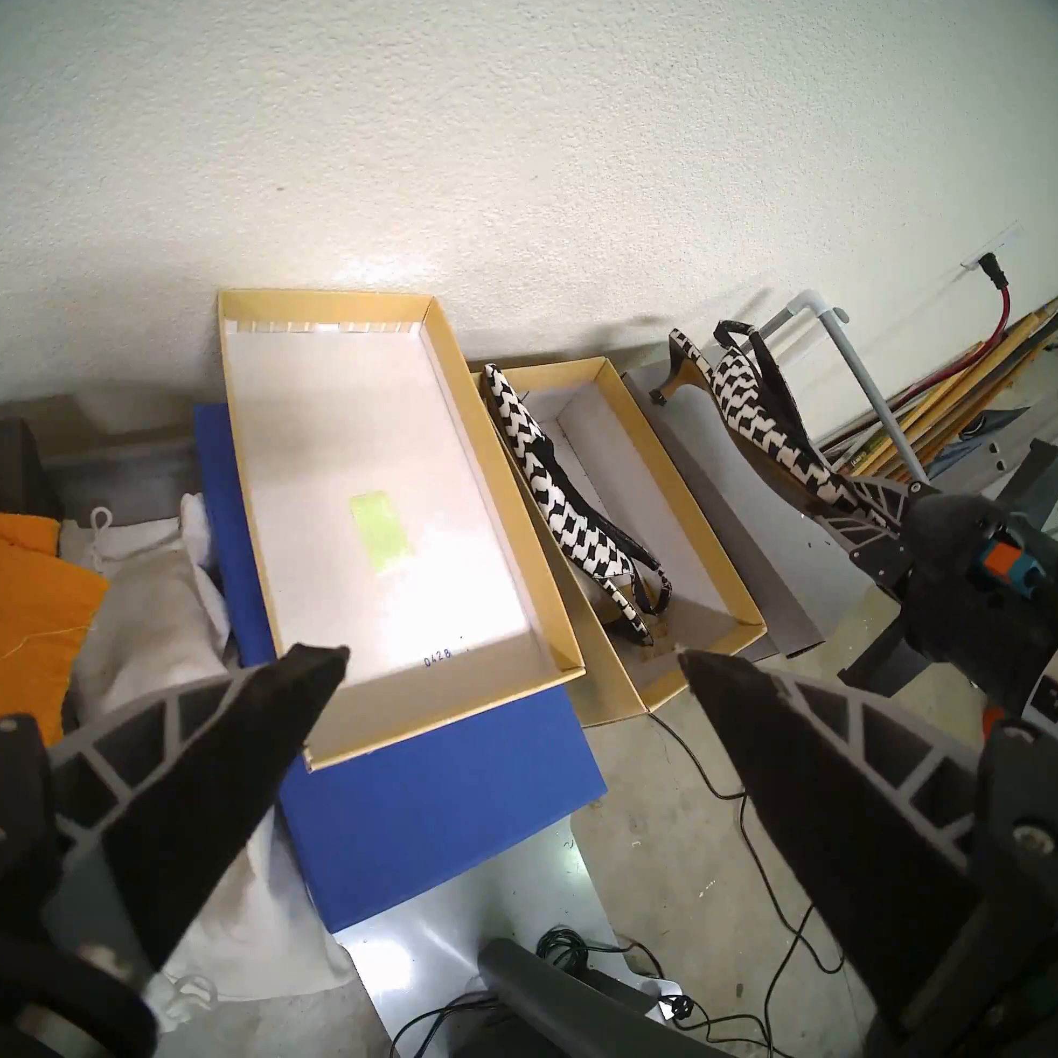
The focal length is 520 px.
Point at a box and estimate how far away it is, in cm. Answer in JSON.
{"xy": [394, 536], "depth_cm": 31.0}
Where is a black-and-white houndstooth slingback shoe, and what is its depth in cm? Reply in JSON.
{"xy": [594, 543], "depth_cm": 38.5}
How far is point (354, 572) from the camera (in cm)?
29.2
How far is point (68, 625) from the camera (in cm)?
20.5
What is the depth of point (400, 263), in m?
0.343
